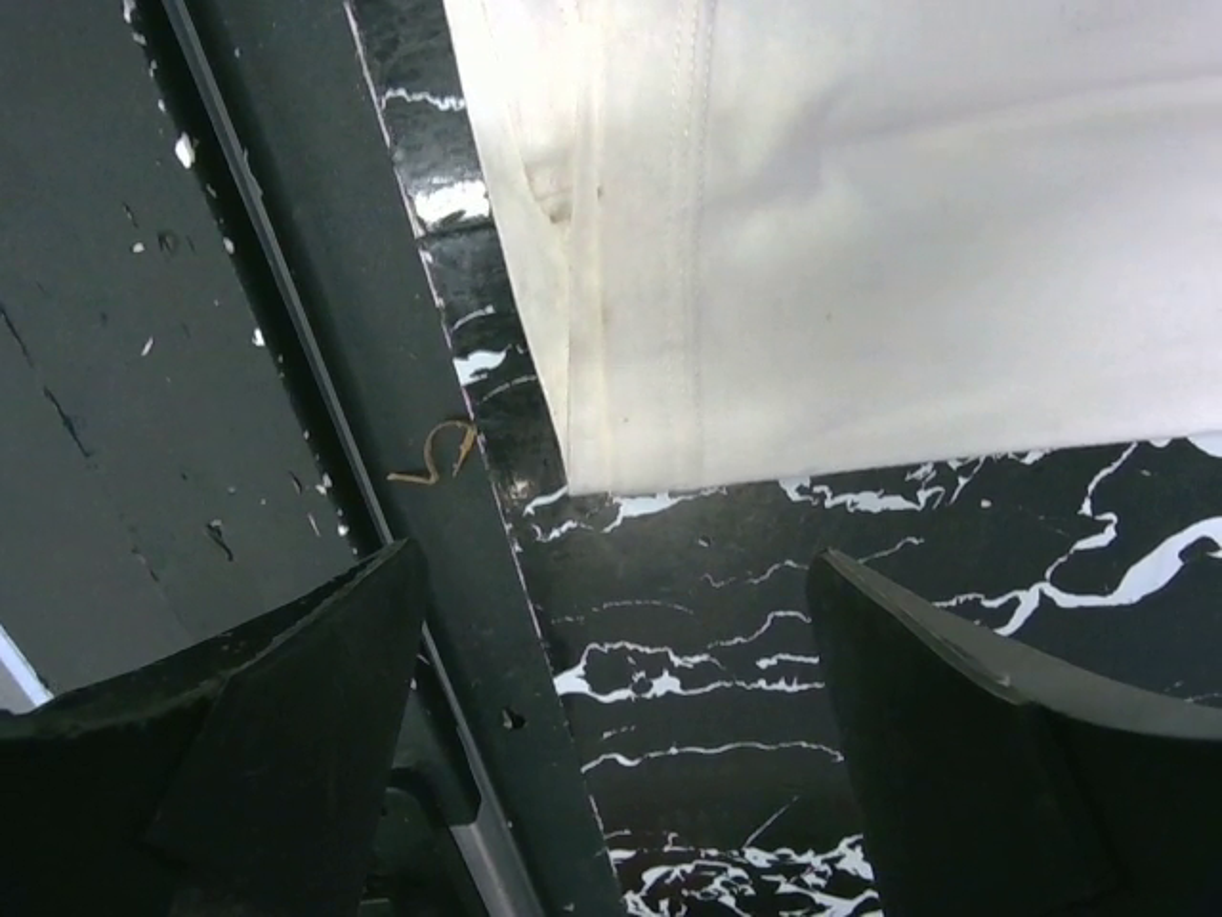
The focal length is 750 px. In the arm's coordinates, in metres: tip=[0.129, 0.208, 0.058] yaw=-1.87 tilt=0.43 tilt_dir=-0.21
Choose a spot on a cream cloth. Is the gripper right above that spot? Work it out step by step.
Cream cloth: at (821, 237)
Going straight down, the gripper lands at: (616, 490)
Offset right in the image: about 0.043 m
Offset up in the image: about 0.056 m
Image right, in the arm's axes = (cos(yaw), sin(yaw)) = (cos(-1.87), sin(-1.87)) = (-0.295, -0.956)
Image up, in the arm's axes = (-sin(yaw), cos(yaw)) = (0.956, -0.295)
Move = offset right * image right + offset up * image up = 0.043 * (-0.295, -0.956) + 0.056 * (0.956, -0.295) = (0.041, -0.058) m
Goal = tip + move = (0.129, 0.208) + (0.041, -0.058) = (0.170, 0.150) m
Length of the move = sqrt(0.041^2 + (-0.058)^2) = 0.071 m
Lined up (within 0.02 m)? 0.071 >= 0.02, so no
